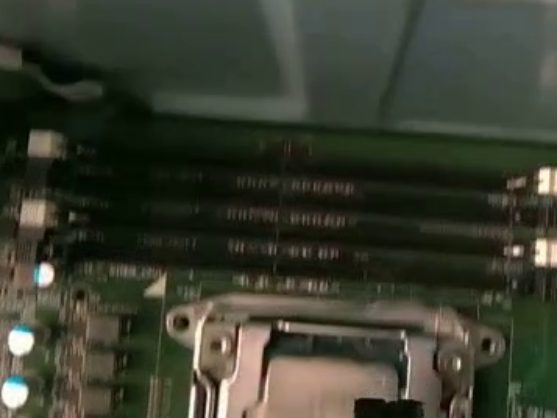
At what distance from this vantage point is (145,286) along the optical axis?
19.5cm

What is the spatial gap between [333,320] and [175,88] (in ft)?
0.274

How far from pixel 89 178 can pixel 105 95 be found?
1.03 inches

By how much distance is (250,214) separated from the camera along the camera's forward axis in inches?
7.60

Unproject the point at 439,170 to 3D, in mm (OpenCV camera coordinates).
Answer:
(50, -12, 188)

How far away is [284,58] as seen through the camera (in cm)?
13.8

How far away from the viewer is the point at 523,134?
0.595 ft

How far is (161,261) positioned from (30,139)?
0.168ft

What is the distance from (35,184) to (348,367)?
10.4cm

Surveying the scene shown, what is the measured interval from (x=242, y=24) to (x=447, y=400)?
0.122 meters

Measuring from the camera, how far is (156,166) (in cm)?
19.7

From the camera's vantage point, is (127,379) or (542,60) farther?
(127,379)

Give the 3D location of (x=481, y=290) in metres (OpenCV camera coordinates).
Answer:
(0.062, 0.025, 0.184)

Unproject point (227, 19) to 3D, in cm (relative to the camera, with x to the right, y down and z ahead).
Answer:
(-1.0, -3.7, 12.2)

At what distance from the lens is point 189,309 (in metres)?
0.192

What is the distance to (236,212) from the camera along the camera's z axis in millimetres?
194

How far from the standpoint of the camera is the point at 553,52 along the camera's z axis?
0.374ft

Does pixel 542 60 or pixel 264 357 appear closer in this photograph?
pixel 542 60

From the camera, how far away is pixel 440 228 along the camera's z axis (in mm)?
186

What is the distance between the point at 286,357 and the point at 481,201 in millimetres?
75

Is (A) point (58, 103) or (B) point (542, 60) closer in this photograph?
(B) point (542, 60)
